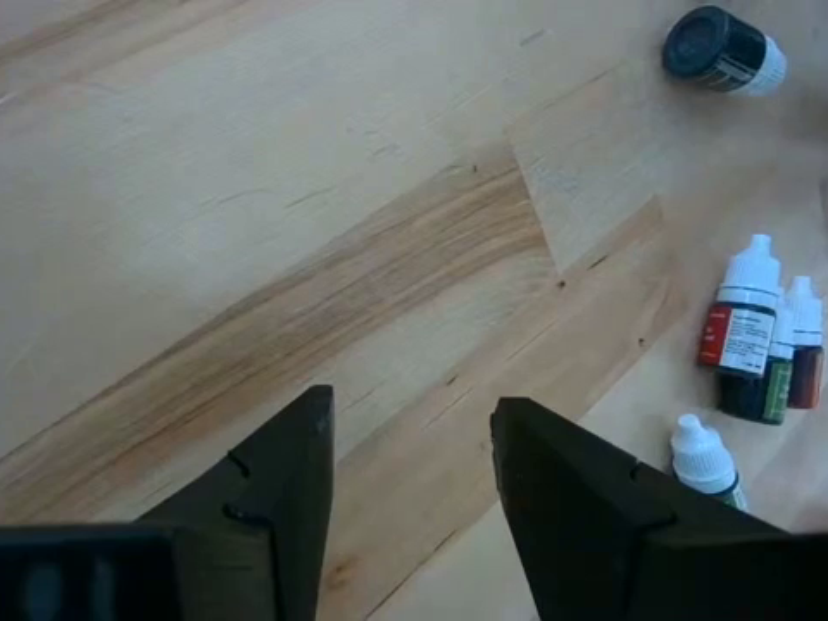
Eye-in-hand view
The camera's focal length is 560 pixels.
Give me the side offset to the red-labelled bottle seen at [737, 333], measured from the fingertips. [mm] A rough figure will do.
right 110
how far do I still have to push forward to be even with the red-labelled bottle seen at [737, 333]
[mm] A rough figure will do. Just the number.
71
